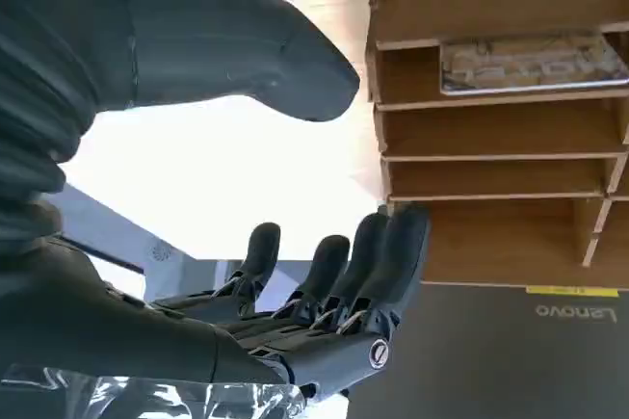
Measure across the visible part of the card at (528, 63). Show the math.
Actual size ~ 5.5 cm
Edges: (440, 70), (621, 57)
Apparent size = sqrt((621 - 440)**2 + (70 - 57)**2) = 181 px
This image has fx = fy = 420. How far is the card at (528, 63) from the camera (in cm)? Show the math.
Distance from the camera = focal length * actual size / apparent size = 420 * 5.5 / 181 = 12.8 cm
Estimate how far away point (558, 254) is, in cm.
23.5
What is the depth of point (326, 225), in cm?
54.7
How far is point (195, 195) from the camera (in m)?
0.493
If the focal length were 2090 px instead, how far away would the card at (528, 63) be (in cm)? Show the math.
Distance from the camera = focal length * actual size / apparent size = 2090 * 5.5 / 181 = 63.5 cm
